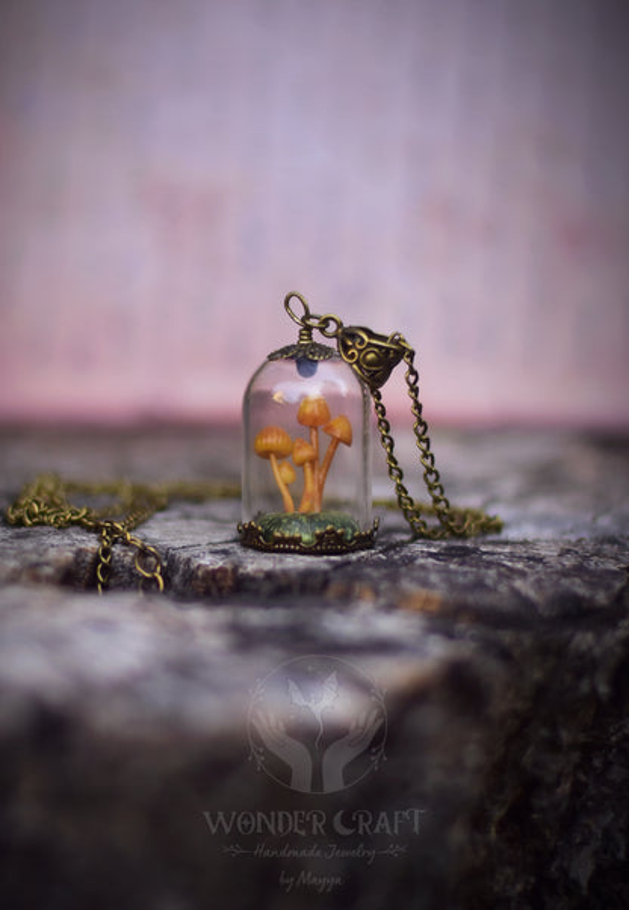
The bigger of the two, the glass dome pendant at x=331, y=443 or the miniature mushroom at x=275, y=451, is the glass dome pendant.
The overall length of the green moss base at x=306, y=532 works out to 2.1 cm.
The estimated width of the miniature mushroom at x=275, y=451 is 0.5 cm.
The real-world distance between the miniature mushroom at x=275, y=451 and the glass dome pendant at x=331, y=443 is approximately 1.0 cm.
